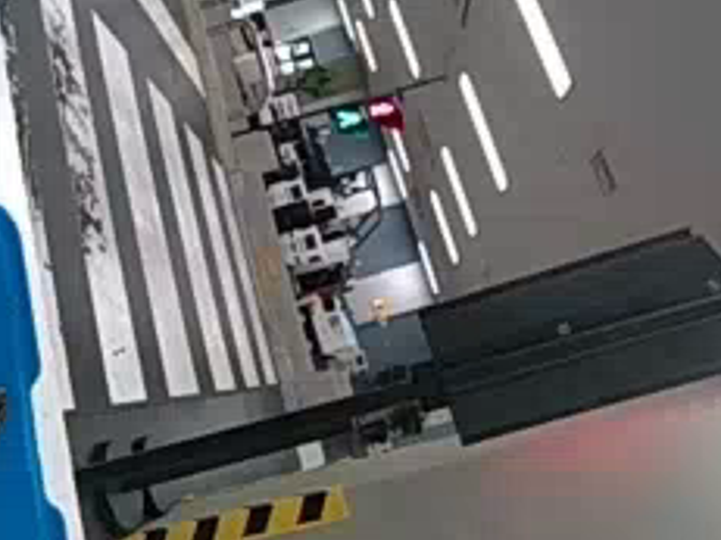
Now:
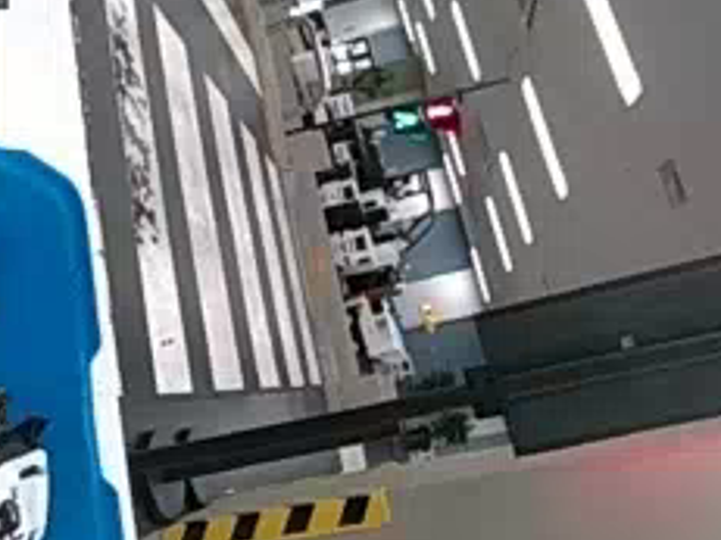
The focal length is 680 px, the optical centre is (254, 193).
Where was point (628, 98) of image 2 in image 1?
[559, 92]
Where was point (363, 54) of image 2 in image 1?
[306, 54]
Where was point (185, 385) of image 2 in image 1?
[139, 394]
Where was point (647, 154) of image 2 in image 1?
[579, 145]
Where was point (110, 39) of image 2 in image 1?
[48, 47]
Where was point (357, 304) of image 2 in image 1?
[309, 302]
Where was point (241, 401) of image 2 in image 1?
[197, 405]
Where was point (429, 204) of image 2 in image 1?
[375, 200]
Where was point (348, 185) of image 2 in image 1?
[295, 185]
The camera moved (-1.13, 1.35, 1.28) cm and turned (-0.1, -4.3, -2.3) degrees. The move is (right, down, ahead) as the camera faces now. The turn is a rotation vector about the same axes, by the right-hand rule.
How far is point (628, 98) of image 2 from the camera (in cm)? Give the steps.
Match in image 1: (559, 92)
Lens distortion: small
With the camera's turn undone = (559, 92) rotated by (0.1, 4.3, 2.3) degrees = (627, 101)
Shift in y = 101 − 98 = 3 px, too small to triangulate
Depth by eye ≈ 431.6 cm
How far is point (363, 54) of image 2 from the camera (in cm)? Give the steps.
Match in image 1: (306, 54)
Lens distortion: small
With the camera's turn undone = (306, 54) rotated by (0.1, 4.3, 2.3) degrees = (363, 55)
Shift in y = 55 − 54 = 1 px, too small to triangulate
Depth by eye ≈ 890.0 cm
